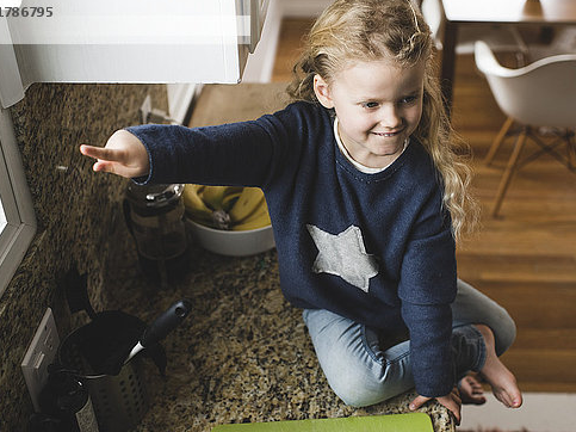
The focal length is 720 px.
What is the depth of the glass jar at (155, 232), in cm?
135.4
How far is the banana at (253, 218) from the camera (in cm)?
148.3
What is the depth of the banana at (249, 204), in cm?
149.3
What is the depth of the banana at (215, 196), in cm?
151.8
